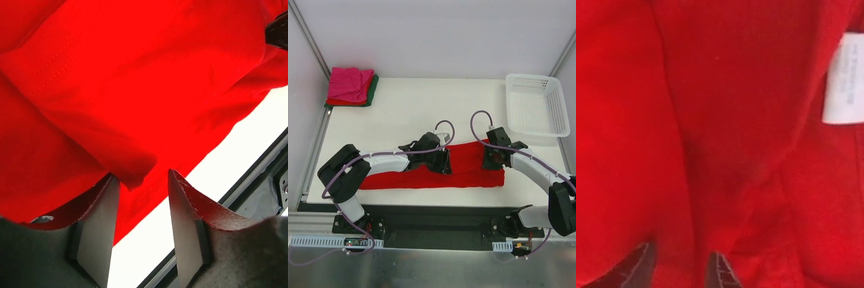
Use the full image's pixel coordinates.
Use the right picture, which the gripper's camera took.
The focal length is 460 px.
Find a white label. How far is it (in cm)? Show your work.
Location: (848, 80)
Edge pixels: (850, 33), (850, 124)
Size in the image = 124 − 33 = 91 px
Physical size ≈ 2.4 cm
Distance = focal length × physical size / size in the image = 460 × 2.4 / 91 = 12.1 cm
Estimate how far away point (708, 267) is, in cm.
15.1
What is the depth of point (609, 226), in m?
0.16
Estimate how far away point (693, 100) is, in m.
0.14
